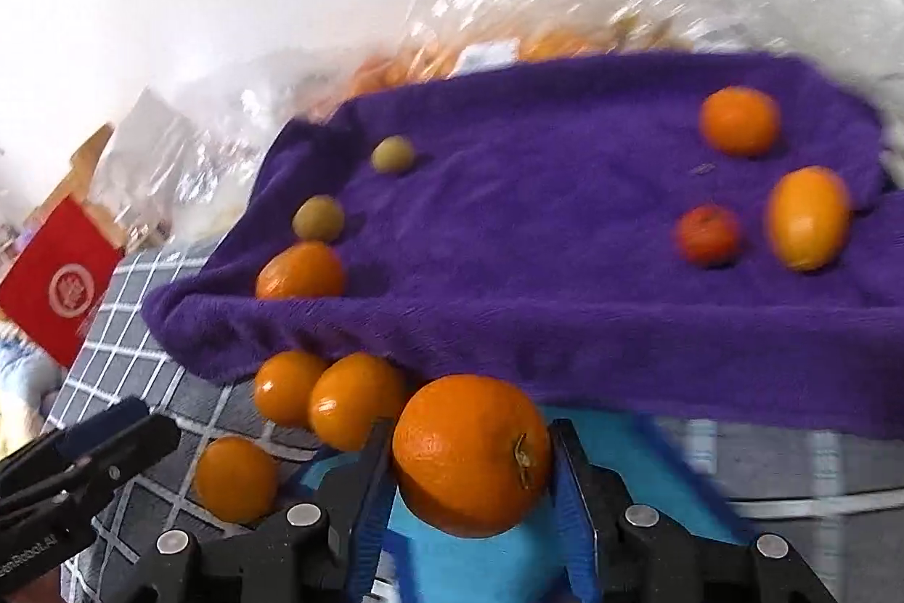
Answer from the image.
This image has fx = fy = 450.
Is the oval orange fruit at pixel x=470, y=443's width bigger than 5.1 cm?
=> no
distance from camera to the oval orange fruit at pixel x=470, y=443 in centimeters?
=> 9.3 cm
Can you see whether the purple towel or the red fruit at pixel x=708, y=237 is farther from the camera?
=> the purple towel
